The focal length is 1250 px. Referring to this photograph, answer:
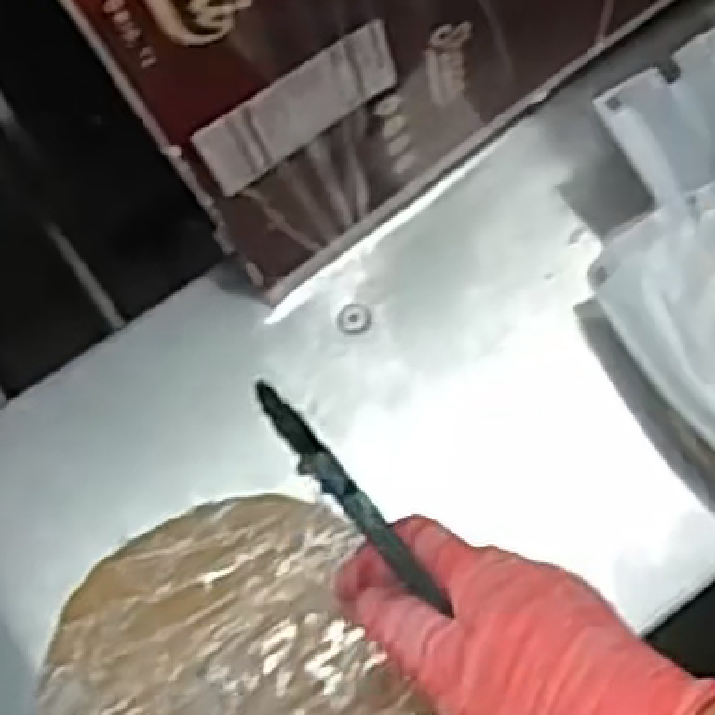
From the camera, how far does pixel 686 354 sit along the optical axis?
499mm

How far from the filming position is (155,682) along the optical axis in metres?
0.513

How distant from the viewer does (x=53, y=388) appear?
0.574 meters

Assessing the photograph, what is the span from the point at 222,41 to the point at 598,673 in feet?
0.776

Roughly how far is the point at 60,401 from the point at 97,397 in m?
0.016

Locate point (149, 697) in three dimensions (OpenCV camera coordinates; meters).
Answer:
(-0.081, 0.133, 0.512)

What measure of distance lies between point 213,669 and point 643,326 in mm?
220

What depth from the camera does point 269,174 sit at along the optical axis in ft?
1.618

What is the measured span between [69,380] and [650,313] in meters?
0.259

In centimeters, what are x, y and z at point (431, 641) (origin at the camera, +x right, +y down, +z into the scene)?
(2.4, 9.2, 41.3)

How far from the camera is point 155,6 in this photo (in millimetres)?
386

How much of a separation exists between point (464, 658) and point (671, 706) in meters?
0.065

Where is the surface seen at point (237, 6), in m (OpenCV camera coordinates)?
(-0.039, -0.114, 0.405)

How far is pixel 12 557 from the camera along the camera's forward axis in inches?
22.33

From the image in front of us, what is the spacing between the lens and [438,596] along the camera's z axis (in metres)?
0.420

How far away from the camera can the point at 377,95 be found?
495mm

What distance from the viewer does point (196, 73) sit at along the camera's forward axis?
1.393 feet

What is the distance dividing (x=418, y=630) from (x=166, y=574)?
0.483 feet
